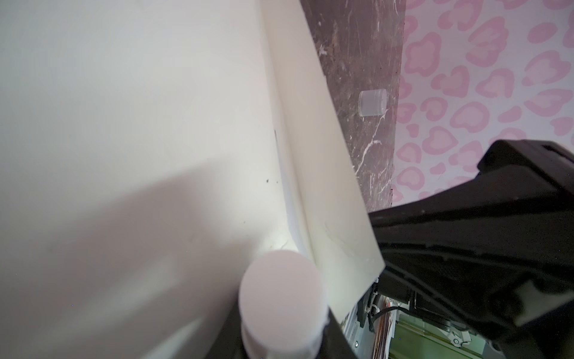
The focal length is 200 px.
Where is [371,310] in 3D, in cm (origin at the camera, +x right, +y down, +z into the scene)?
(17.3, 23.1, 37.7)

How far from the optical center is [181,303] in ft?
0.226

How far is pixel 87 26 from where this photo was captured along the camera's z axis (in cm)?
4.2

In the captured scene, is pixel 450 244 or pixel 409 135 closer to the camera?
pixel 450 244

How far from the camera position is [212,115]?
0.067 m

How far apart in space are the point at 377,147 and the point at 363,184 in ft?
0.304

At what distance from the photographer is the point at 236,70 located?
0.239 feet

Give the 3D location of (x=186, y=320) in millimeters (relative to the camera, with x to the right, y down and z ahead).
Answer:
(-33, 47, 71)

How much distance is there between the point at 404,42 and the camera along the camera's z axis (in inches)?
20.48

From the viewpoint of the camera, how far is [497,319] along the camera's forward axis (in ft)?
0.283

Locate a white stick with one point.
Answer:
(281, 298)

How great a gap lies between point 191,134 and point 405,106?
655mm

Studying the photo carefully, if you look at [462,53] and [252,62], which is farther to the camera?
[462,53]

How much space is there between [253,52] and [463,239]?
0.349 feet

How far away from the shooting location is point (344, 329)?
0.928ft

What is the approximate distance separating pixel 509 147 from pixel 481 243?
64 mm

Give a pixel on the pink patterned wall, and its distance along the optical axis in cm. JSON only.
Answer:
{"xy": [484, 93], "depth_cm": 47.3}

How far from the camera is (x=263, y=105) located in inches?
3.44

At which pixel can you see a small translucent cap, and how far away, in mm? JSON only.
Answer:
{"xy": [372, 102], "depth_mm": 217}
